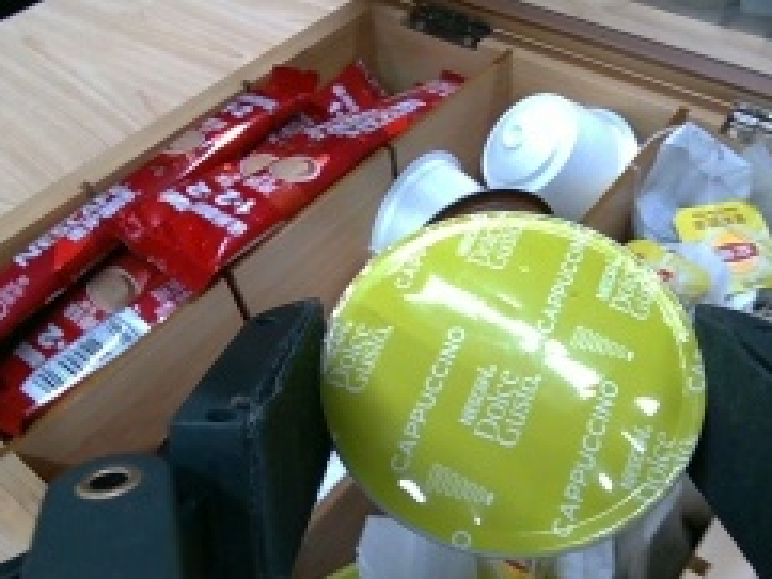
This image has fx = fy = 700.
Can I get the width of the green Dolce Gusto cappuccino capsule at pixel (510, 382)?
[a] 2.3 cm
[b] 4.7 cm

b

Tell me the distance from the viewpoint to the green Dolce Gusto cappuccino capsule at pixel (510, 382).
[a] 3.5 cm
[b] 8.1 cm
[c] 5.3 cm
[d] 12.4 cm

b

